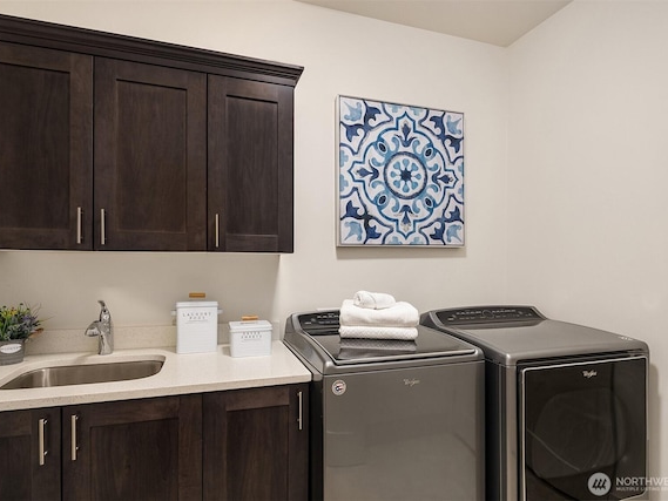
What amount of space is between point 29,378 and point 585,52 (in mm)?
2973

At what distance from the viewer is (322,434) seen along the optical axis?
142 cm

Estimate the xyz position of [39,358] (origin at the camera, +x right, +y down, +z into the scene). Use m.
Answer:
(-1.25, 0.46, 1.63)

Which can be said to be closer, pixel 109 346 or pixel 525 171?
pixel 109 346

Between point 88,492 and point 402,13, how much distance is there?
2616 millimetres

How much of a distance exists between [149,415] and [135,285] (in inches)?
28.6

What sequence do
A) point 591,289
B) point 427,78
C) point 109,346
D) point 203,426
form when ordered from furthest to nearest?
point 427,78 → point 591,289 → point 109,346 → point 203,426

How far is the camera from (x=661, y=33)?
1734 mm

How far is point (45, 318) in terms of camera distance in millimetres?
1721

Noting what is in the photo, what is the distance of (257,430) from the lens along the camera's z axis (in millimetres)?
1434

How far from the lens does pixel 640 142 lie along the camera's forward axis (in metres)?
1.82

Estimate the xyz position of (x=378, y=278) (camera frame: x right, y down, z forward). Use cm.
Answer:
(25, 16, 228)

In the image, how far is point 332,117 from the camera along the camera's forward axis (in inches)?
85.7

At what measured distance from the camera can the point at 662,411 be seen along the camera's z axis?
1.75 meters

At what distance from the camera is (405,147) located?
2.32 metres

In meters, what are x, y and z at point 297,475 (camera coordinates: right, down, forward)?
(-0.14, 0.84, 1.48)

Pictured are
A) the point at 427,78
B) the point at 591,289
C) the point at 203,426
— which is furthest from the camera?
the point at 427,78

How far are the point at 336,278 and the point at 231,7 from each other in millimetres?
1499

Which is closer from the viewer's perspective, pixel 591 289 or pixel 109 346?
pixel 109 346

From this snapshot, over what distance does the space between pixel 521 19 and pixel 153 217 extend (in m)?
2.29

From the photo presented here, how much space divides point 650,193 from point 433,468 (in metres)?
1.50

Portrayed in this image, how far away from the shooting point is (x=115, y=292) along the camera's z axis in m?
1.81

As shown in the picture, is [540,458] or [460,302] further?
[460,302]
